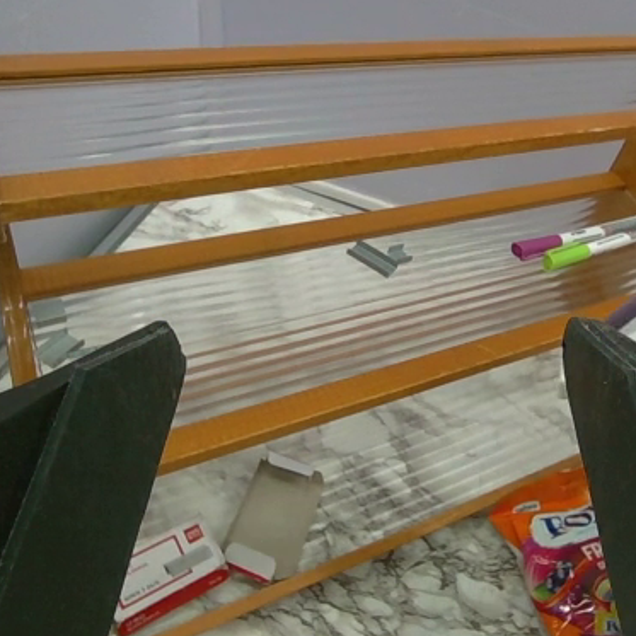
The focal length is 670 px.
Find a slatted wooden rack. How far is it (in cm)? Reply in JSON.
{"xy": [142, 121], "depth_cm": 28.4}
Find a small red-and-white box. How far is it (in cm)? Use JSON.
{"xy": [179, 565], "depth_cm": 40.5}
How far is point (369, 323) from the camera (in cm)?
41.2
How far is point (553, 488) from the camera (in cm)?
50.7
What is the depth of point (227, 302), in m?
0.397
